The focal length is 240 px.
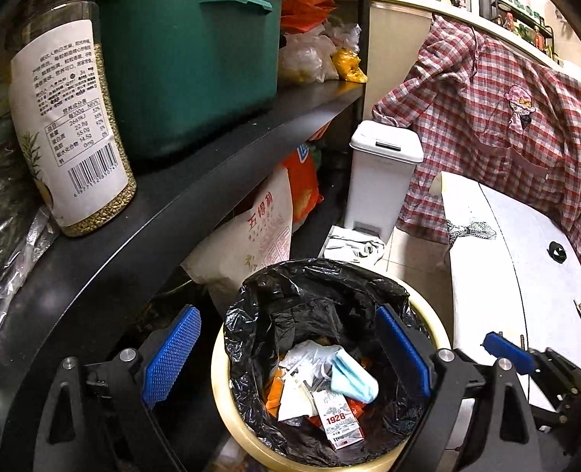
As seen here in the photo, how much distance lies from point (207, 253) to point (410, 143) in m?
0.56

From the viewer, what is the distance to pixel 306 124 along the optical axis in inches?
10.53

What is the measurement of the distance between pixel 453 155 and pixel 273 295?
0.77 metres

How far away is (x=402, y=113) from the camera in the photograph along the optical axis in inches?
23.98

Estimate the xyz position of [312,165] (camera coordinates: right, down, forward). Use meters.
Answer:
(0.053, -0.172, 0.562)

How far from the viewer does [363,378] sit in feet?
0.99

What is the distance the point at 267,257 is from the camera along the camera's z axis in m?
0.38

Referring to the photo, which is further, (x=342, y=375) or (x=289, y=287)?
(x=342, y=375)

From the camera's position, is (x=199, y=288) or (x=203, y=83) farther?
(x=199, y=288)

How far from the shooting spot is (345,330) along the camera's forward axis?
350 mm

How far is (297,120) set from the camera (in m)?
0.24

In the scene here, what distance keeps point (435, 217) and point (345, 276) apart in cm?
65.6

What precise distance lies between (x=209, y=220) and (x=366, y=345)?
328 millimetres

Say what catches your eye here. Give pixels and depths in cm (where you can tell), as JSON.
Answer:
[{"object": "black shelf", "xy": [196, 176], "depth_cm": 13.7}, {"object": "yellow bin", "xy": [436, 325], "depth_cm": 24.1}, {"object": "black bag", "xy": [288, 295], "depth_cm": 23.5}, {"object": "green tub", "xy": [188, 68], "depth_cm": 12.2}, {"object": "red checked shirt", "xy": [491, 118]}]

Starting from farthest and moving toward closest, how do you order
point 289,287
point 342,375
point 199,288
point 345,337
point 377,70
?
point 377,70 → point 345,337 → point 342,375 → point 199,288 → point 289,287

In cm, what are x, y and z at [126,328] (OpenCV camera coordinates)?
(-8.8, 4.9, 9.7)

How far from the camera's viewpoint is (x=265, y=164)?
0.20 meters

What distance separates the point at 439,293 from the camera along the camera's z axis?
0.60m
